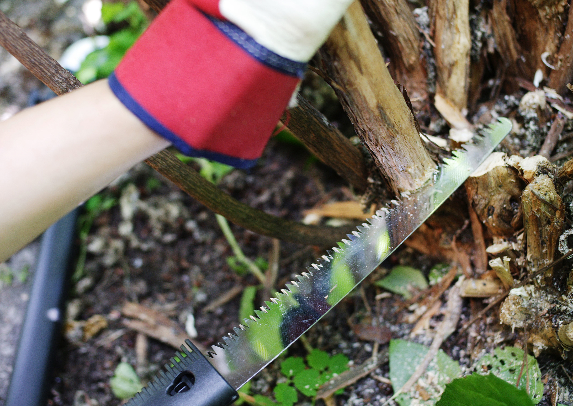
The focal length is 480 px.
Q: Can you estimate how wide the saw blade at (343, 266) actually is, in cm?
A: approximately 2.9 centimeters
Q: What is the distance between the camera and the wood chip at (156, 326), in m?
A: approximately 0.425 meters
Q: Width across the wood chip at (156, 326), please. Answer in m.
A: approximately 0.023 meters
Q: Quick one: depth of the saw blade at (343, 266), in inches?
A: approximately 12.4 inches
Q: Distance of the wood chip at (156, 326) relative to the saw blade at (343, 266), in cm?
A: approximately 19.9 centimeters
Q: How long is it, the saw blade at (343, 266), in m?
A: approximately 0.251 meters
